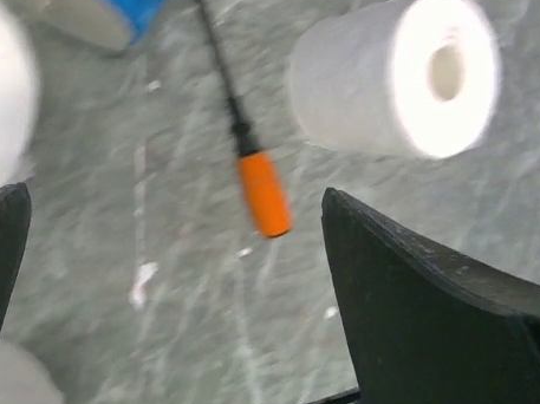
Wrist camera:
Suppose a camera move to centre the white roll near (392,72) is too large. Which side of centre will the white roll end up on, right or left?
left
If someone blew on the white roll from the side facing the middle of the photo, which way would it drift in the image, right or left?
right
